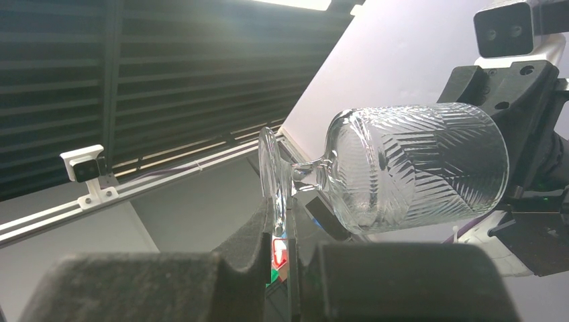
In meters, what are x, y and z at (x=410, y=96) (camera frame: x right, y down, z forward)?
(0.307, -0.164, 0.707)

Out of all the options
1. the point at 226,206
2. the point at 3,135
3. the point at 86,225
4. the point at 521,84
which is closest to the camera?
the point at 521,84

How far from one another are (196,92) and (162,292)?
2325mm

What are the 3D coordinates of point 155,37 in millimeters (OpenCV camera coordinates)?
(-733, -713, 1631)

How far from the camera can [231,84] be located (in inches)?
93.80

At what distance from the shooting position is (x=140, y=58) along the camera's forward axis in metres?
1.67

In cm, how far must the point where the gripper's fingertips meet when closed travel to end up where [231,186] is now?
291.4

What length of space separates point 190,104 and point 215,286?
238.1cm

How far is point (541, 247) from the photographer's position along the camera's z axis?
0.27m

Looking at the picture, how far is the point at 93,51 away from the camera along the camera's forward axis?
1454 mm

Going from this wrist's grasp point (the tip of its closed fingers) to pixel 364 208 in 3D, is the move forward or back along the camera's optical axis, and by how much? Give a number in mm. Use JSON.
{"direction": "back", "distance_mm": 22}

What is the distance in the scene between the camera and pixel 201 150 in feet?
9.32

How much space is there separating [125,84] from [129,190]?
1402mm

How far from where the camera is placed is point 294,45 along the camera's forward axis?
252.8cm

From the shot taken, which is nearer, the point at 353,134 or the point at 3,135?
the point at 353,134

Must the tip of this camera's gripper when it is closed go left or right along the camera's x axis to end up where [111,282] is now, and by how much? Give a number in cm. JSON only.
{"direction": "left", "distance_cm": 1.7}

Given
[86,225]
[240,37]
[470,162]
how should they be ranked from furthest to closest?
[86,225] > [240,37] > [470,162]

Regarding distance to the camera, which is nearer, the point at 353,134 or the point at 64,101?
the point at 353,134

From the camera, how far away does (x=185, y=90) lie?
2.10 metres

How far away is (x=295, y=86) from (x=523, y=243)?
2963 mm

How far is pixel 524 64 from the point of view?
207 millimetres

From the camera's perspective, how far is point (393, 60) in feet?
2.33

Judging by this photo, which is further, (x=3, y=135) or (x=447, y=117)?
(x=3, y=135)

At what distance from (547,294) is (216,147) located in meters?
2.70

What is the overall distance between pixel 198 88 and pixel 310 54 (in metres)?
1.19

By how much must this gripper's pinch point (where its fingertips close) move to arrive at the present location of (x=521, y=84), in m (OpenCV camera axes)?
(0.165, -0.073, 0.048)

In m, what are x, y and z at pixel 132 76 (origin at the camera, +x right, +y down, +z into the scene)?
(-0.911, -0.525, 1.725)
